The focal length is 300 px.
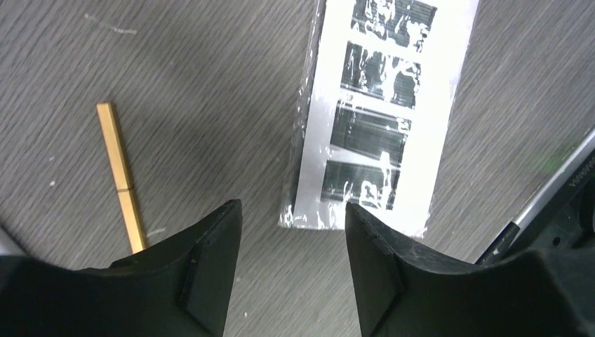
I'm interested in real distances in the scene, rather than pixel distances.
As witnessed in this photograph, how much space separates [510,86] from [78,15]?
22.3 centimetres

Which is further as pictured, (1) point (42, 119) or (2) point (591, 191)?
(2) point (591, 191)

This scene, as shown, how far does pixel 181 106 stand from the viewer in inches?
5.60

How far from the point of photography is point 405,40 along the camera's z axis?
15.5cm

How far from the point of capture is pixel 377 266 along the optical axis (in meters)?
0.09

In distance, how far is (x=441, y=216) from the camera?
0.614ft

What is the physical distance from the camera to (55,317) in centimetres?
3.9

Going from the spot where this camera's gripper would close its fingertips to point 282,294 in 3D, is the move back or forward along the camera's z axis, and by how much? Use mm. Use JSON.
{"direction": "forward", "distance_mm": 28}

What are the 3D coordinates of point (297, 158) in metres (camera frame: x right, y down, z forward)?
(0.000, -0.006, 0.159)

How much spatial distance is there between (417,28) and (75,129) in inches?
6.78

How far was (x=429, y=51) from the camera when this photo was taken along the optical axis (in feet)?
0.52

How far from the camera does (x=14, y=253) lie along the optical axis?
13.7 centimetres

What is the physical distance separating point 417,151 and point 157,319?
0.498 ft

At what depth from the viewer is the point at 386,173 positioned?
6.72 inches

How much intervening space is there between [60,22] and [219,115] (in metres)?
0.07

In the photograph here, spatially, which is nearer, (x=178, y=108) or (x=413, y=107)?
(x=178, y=108)

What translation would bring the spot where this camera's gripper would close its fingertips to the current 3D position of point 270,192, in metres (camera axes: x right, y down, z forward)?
(-0.012, -0.006, 0.012)

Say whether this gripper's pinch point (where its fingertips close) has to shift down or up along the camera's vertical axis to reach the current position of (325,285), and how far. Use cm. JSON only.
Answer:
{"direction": "down", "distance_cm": 5.1}

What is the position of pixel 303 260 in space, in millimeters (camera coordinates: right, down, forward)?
(4, 52, 174)

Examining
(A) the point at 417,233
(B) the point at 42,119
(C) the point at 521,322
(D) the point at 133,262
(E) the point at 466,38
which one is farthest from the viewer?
(A) the point at 417,233

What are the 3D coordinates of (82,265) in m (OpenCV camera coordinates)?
(-0.107, 0.048, 0.150)

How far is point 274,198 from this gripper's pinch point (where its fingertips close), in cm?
1.7

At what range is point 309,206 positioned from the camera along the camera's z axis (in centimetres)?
16.4

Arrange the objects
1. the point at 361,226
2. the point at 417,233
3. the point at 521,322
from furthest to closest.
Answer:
the point at 417,233, the point at 361,226, the point at 521,322

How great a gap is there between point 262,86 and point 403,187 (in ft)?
0.32

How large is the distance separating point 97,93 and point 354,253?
0.431 ft
